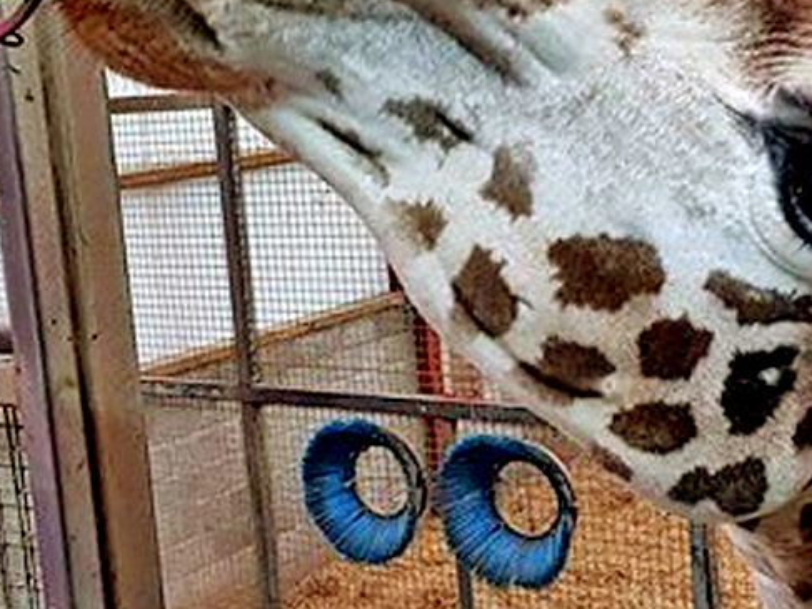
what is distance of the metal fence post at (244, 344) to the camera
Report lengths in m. approximately 4.460 meters
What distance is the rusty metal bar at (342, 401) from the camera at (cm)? approximately 404.9 centimeters
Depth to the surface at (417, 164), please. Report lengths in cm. approximately 236.0 centimeters
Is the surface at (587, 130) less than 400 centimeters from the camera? yes
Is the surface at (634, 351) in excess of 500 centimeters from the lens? no
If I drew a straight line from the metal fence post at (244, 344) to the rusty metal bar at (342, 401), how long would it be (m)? approximately 0.460 meters
